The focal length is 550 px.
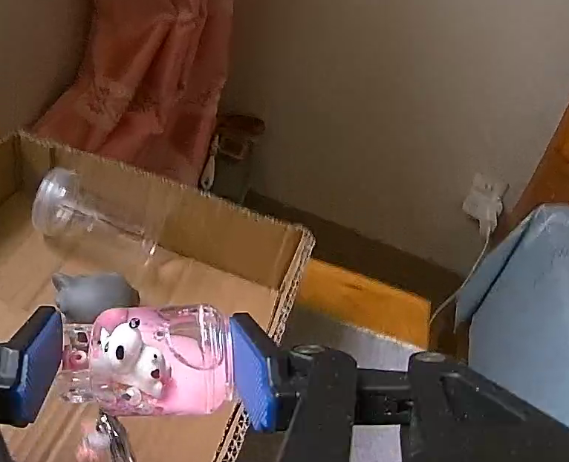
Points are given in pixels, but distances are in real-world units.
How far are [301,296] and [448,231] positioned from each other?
3.023 feet

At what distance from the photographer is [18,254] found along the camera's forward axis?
1.247ft

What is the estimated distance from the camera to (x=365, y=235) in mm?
1352

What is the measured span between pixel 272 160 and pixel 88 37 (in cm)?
52.4

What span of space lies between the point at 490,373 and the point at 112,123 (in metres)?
0.758

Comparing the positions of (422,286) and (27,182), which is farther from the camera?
(422,286)

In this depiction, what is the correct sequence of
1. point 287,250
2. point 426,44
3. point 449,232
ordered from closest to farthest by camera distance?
point 287,250 < point 426,44 < point 449,232

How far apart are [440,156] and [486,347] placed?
0.440 metres

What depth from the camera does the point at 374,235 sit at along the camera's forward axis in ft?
4.413

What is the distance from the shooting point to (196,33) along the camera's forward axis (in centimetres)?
84.5

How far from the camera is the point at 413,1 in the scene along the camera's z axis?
39.80 inches

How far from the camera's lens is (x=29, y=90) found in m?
0.804

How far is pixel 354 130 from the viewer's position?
1.198 m

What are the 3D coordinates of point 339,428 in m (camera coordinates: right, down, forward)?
(0.009, 0.028, 0.075)

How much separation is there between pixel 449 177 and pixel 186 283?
3.052 feet

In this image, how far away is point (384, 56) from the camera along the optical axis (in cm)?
109.0

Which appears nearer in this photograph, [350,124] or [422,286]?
[350,124]

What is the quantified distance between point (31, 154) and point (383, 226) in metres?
1.022

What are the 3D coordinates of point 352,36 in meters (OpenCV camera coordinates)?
(0.151, -0.390, 1.079)

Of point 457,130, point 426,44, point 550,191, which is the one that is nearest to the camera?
point 550,191

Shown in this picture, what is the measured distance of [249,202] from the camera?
4.371 feet

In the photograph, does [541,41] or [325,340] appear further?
[541,41]

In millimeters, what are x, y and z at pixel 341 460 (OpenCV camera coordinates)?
(8, 29, 67)
